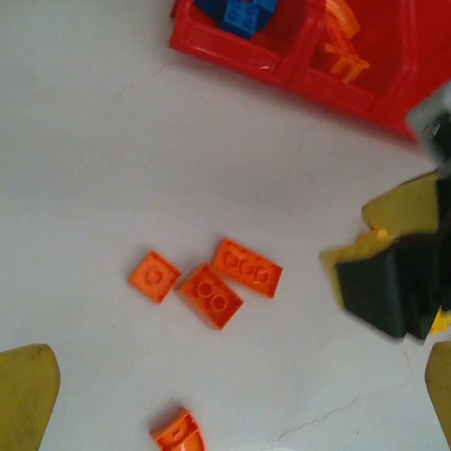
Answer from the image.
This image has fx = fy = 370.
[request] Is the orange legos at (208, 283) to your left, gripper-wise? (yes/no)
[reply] Yes
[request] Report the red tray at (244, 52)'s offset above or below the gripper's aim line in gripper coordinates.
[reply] 7 centimetres up
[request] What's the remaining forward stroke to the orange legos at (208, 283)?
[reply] Around 18 centimetres
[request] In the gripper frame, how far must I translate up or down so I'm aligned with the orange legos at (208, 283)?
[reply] 10 centimetres down
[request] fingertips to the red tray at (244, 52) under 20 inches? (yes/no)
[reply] Yes
